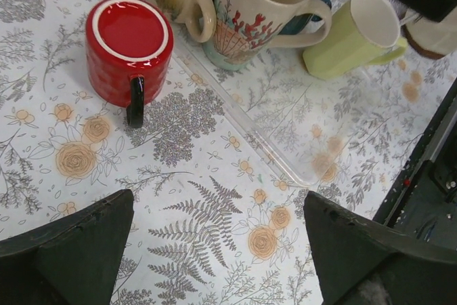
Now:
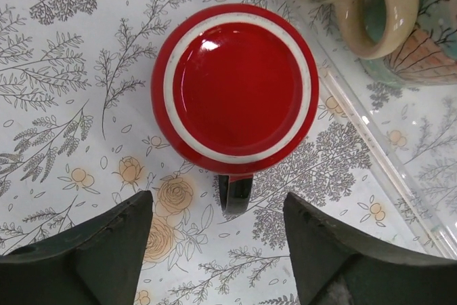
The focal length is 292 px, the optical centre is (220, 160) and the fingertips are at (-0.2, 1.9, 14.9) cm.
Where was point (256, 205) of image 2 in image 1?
[154, 136]
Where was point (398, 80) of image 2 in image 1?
[224, 58]
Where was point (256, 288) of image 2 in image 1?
[159, 197]
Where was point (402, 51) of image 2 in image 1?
[218, 36]
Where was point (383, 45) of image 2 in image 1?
[204, 31]
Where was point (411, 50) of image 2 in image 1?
[220, 33]
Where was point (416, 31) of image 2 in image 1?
[218, 21]
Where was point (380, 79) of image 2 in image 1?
[218, 63]
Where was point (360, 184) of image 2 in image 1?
[220, 124]
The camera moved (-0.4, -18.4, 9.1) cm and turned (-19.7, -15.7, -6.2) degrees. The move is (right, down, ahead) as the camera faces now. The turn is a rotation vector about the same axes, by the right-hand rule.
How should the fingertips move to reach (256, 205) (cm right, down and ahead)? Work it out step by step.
In image 1: (154, 136)
Lens distortion: small
Without the rotation = (154, 136) rotated by (19.7, 15.7, 6.2) degrees = (242, 26)
Shift in y = 26 - 205 = -179 px
Pixels from centre = 26 - 160 = -134 px
Depth = (focal length * move down - pixels from centre * move ahead) / shift = (292 * (-18.4) - (-134) * 9.1) / (-179) = (-5372.8 - (-1219.4)) / (-179) = -4153.4 / (-179) = 23.2 cm
Right of the camera = (x - centre x) * depth / focal length = (256 - 220) * 23.2 / 292 = 2.9 cm
Down from the camera = (y - centre y) * depth / focal length = (205 - 160) * 23.2 / 292 = 3.6 cm
Offset = (right, down, depth) - fingertips = (2.9, 3.6, 23.2) - (-0.2, 1.9, 14.9) = (3.1, 1.7, 8.3) cm
Between the fingers? no
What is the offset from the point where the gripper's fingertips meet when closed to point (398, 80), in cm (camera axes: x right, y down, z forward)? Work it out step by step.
In image 1: (224, 58)
Lens distortion: small
Without the rotation = (224, 58) rotated by (19.7, 15.7, 6.2) degrees = (338, -80)
Shift in y = -80 - 80 = -160 px
Pixels from centre = -80 - 160 = -240 px
Depth = (focal length * move down - pixels from centre * move ahead) / shift = (292 * (-18.4) - (-240) * 9.1) / (-160) = (-5372.8 - (-2184)) / (-160) = -3188.8 / (-160) = 19.9 cm
Right of the camera: about 12.3 cm
Down from the camera: about -5.5 cm
Offset = (right, down, depth) - fingertips = (12.3, -5.5, 19.9) - (-0.2, 1.9, 14.9) = (12.5, -7.4, 5.0) cm
Between the fingers? no
